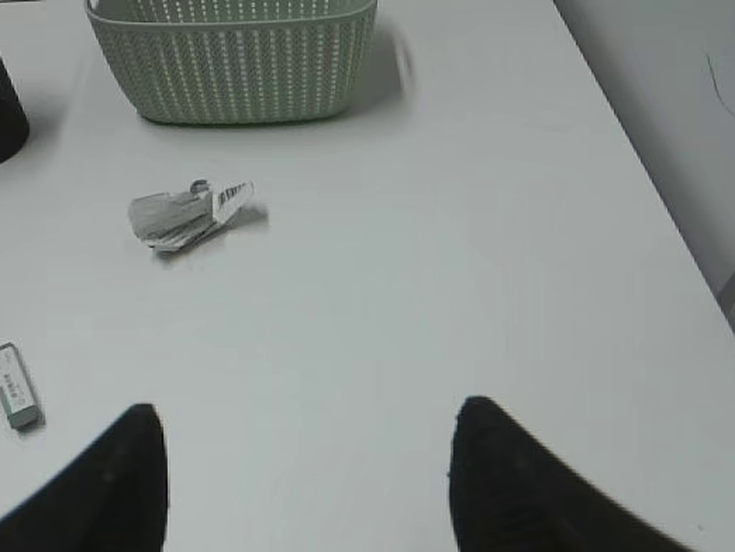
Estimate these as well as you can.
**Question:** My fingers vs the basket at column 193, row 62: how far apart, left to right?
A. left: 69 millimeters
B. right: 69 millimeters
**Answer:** A

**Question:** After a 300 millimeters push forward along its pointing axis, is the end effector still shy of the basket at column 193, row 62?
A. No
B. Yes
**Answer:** B

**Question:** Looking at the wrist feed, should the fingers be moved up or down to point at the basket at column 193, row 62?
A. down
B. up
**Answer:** B

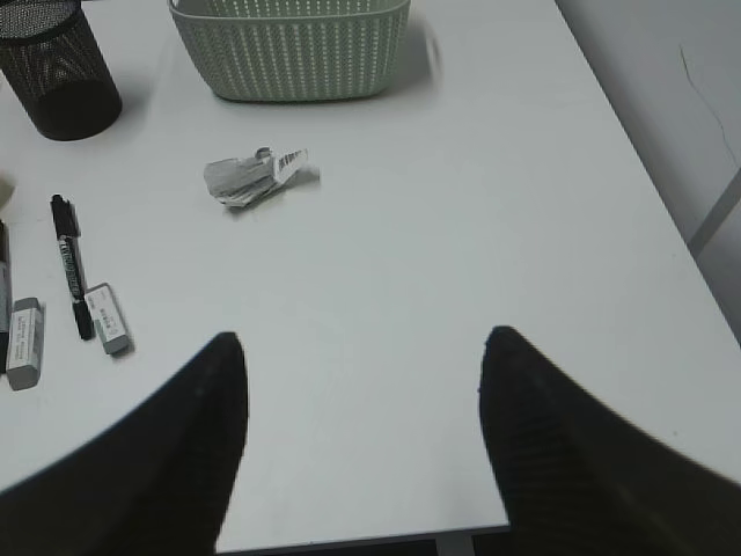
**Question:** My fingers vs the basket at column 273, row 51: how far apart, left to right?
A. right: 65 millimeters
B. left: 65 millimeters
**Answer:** B

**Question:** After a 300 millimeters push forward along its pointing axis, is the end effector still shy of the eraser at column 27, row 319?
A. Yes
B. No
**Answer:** B

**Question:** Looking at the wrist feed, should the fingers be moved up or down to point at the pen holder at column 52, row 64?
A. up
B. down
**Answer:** A

